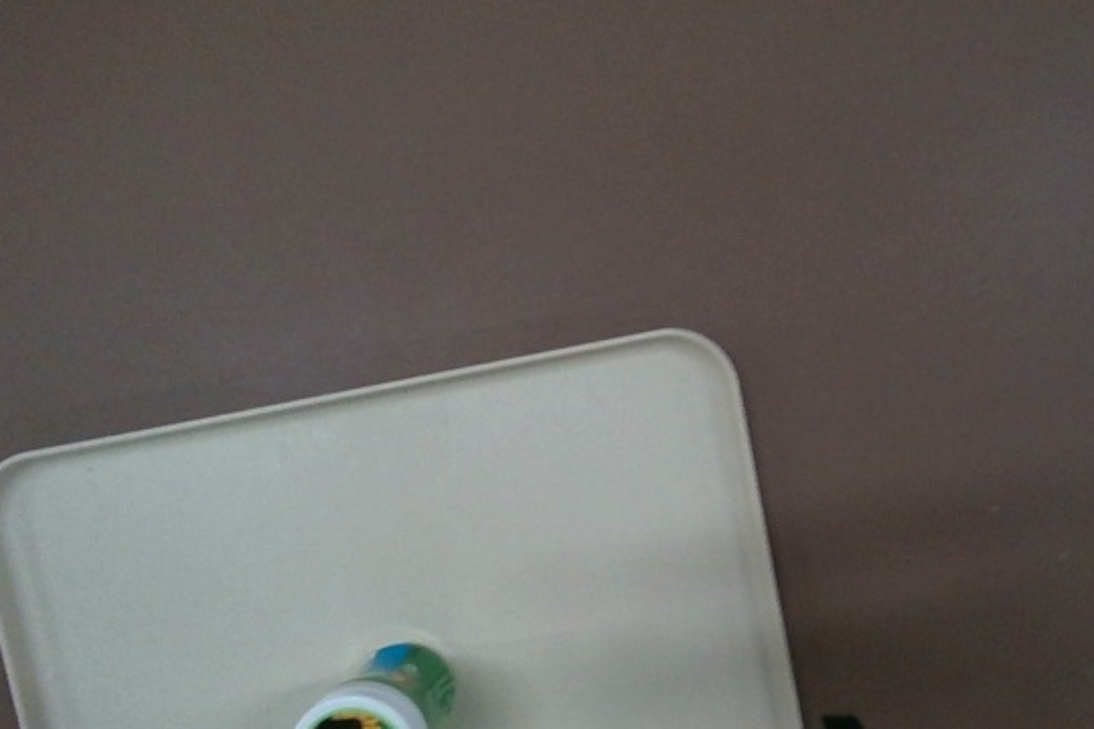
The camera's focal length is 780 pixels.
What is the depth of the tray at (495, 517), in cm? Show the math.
Real size ≈ 39.1 cm
Opposite edges: (21, 722), (775, 577)
Size in the image = √((775 − 21)² + (722 − 577)²) = 768 px
Distance from the camera = focal length × real size / size in the image = 780 × 39.1 / 768 = 39.7 cm
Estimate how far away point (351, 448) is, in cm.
39.5
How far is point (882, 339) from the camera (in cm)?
40.6
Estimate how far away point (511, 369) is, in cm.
39.7
